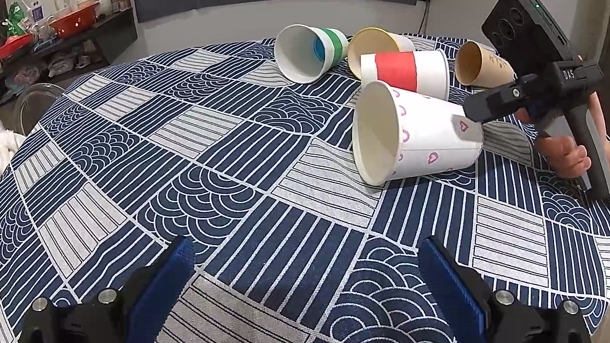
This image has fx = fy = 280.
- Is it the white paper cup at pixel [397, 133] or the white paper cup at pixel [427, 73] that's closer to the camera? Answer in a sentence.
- The white paper cup at pixel [397, 133] is closest.
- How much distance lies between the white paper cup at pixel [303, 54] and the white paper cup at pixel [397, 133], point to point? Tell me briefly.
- Roughly 217 mm.
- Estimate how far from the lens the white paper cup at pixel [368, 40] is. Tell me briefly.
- 317 mm from the camera.
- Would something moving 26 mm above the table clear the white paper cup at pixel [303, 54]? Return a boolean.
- False
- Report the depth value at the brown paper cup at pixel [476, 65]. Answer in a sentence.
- I'd say 348 mm.
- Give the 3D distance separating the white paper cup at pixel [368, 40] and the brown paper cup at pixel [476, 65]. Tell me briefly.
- Around 186 mm, point to point.
